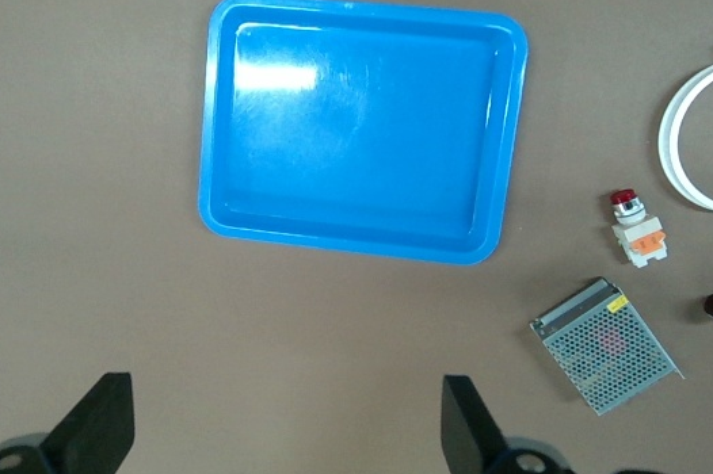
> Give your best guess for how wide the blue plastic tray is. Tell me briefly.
0.330 meters, roughly.
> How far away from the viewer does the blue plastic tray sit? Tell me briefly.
Roughly 0.589 meters.
